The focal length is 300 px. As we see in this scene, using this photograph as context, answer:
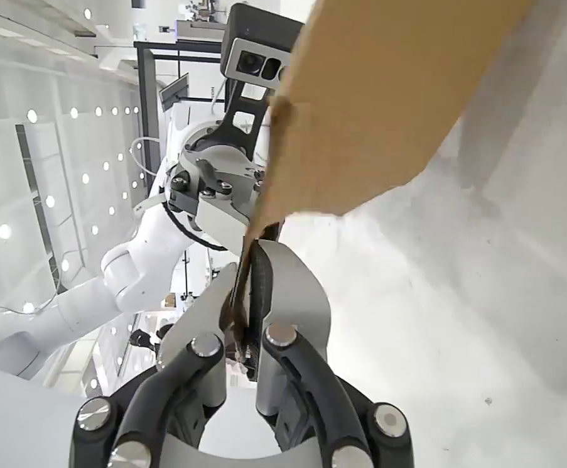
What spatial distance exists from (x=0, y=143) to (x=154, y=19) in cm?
300.0

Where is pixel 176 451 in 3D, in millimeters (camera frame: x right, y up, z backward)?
(-23, -46, -57)

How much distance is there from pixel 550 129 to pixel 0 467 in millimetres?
512

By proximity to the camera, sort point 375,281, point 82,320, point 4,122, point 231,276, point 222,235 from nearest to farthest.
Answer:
point 231,276
point 222,235
point 375,281
point 82,320
point 4,122

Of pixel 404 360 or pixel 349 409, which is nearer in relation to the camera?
pixel 349 409

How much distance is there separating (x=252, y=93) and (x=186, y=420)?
0.254 metres

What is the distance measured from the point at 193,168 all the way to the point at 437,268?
17.7 centimetres

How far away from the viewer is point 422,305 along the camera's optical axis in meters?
0.210

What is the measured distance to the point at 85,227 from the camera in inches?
187.33

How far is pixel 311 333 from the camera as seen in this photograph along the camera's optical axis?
87mm

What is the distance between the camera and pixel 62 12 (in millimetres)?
3887

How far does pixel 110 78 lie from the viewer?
17.922 feet

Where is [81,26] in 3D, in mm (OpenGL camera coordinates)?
(-3052, 3129, -4367)

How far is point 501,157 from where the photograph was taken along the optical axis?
0.158m

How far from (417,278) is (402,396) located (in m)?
0.090

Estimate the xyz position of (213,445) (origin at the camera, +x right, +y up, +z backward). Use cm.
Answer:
(-8.4, -24.5, -31.9)

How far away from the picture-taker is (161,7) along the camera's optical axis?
4.643 meters

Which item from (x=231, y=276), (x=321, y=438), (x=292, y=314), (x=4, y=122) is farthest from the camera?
(x=4, y=122)

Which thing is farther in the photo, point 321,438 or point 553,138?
point 553,138

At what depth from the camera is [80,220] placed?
461.8 centimetres

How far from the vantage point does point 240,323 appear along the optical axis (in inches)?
4.26

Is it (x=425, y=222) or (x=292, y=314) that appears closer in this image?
(x=292, y=314)

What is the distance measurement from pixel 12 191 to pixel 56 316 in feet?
13.992
